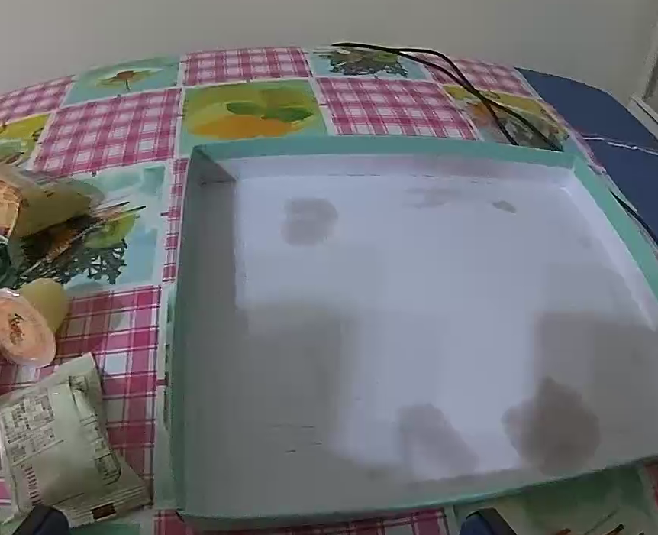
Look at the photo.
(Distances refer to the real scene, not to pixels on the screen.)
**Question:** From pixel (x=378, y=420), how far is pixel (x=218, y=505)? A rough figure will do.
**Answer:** 78 mm

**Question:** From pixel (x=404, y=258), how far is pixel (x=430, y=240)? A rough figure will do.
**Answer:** 25 mm

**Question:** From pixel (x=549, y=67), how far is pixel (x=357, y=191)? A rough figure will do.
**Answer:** 439 mm

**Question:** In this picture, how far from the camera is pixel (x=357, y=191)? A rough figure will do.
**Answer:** 306 mm

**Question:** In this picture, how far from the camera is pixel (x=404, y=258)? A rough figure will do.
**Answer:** 267 mm

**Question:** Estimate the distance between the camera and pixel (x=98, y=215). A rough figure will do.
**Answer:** 286 mm

